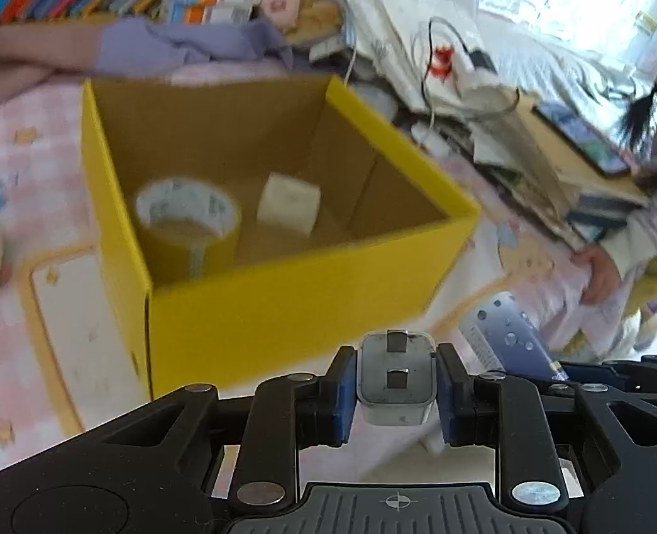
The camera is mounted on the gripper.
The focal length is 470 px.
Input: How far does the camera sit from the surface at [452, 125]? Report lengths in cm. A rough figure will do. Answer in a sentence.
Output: I'd say 67 centimetres.
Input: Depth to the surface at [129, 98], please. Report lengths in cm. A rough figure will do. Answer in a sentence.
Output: The camera is 33 centimetres from the surface at [129, 98].
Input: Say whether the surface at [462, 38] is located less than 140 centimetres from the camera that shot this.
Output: Yes.
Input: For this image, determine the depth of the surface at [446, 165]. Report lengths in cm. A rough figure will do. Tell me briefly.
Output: Somewhere near 61 centimetres.
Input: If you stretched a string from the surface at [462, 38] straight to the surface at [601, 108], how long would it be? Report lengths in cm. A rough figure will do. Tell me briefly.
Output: ~128 centimetres
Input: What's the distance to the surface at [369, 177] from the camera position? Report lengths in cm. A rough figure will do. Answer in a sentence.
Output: I'd say 41 centimetres.
